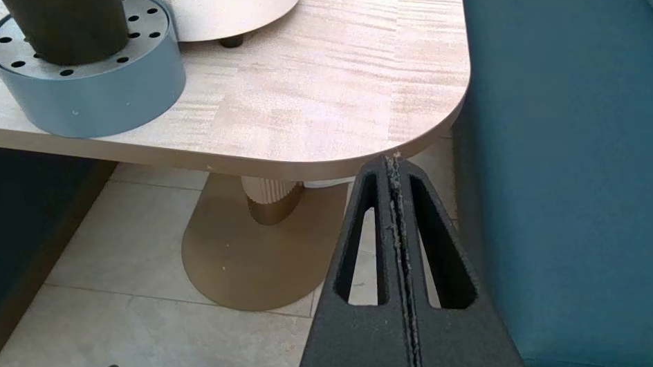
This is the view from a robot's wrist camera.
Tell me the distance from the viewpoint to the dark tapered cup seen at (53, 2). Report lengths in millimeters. 268
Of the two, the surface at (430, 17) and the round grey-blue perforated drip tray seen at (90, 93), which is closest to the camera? round grey-blue perforated drip tray seen at (90, 93)
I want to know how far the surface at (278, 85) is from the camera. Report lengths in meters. 0.376
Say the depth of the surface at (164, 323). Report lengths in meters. 0.987
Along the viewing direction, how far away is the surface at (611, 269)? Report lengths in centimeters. 61.5
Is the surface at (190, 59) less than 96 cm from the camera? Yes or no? yes
